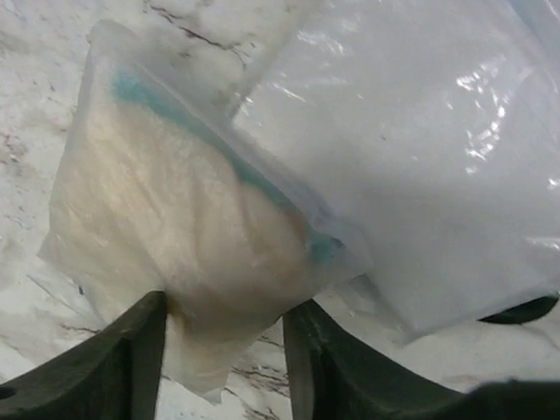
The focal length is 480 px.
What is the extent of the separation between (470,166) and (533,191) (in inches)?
0.51

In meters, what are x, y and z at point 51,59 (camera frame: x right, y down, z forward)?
(-0.073, -0.049, 0.152)

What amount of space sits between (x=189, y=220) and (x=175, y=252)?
11 mm

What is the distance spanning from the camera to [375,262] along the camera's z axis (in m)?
0.122

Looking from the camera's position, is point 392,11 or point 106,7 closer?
point 392,11

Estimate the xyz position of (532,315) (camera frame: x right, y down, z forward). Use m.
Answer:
(0.075, 0.032, 0.145)

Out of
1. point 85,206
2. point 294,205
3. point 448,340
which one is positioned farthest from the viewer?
point 448,340

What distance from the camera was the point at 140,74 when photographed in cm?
12.7

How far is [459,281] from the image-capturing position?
0.114 meters

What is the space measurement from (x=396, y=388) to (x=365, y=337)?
99 millimetres

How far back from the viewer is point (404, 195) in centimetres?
11.0

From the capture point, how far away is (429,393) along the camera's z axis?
71 millimetres

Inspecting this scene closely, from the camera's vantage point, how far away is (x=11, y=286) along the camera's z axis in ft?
0.671

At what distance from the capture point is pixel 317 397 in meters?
0.077

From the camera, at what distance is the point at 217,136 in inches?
4.68

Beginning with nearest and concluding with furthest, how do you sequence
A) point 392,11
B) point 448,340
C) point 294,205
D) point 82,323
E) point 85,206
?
point 392,11 < point 294,205 < point 85,206 < point 448,340 < point 82,323

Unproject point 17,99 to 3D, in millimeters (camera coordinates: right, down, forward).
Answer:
(-91, -38, 161)

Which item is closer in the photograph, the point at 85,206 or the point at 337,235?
the point at 337,235

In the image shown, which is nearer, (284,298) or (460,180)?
(460,180)

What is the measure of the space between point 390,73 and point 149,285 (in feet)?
0.294

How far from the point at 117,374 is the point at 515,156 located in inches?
3.42

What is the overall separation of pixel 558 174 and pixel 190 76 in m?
0.099

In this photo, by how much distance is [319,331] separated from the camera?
0.343 ft
